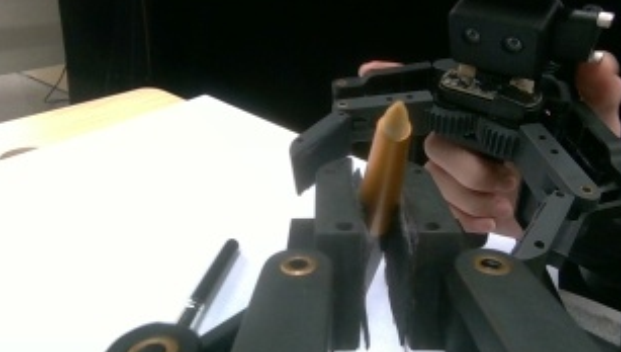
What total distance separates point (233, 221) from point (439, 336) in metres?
0.334

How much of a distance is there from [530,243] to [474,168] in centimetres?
7.5

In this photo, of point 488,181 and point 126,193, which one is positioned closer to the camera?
point 488,181

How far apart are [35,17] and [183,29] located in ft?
1.857

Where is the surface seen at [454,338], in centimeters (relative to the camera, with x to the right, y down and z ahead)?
(2.5, 2.8, 7.5)

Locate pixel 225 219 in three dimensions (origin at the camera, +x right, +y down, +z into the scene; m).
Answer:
(-0.076, 0.039, 0.401)

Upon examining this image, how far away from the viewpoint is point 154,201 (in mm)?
403

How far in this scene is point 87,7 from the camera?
1.258 m

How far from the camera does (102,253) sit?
33.4cm

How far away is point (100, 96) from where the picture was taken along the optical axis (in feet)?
4.721

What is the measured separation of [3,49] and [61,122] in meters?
1.276

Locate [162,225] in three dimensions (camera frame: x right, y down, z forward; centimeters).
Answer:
(-12.4, 4.2, 37.6)

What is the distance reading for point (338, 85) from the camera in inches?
8.83

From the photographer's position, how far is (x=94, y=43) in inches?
52.22

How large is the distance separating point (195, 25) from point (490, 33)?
1369 mm

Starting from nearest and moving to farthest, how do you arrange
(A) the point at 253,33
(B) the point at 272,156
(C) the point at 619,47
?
(B) the point at 272,156, (C) the point at 619,47, (A) the point at 253,33

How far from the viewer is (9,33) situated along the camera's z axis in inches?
58.94

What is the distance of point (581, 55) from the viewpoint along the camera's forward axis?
176 mm

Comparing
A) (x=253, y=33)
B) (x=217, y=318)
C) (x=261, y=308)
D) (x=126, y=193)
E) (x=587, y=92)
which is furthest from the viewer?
(x=253, y=33)

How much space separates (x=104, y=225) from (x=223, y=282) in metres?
0.112

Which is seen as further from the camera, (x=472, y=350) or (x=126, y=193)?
(x=126, y=193)

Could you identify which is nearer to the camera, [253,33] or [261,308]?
[261,308]

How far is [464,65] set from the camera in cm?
20.2
